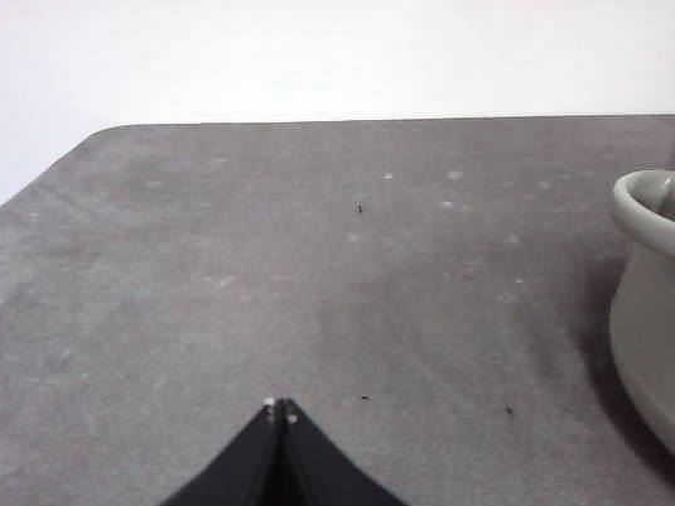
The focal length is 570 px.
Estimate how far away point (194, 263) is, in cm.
44.0
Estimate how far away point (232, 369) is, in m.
0.331
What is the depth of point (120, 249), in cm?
46.7
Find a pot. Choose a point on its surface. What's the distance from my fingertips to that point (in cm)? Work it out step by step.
Where the fingertips would meet: pixel (280, 419), depth ≈ 13.3 cm
Pot: pixel (645, 303), depth ≈ 24.9 cm
Forward = object depth - fingertip depth = 24.9 - 13.3 = 11.6 cm
Right of the fingertips ≈ 15.7 cm
Down from the fingertips ≈ -2.7 cm
Distance = √(forward² + right² + down²) = √(11.6² + 15.7² + (-2.7)²) = 19.7 cm
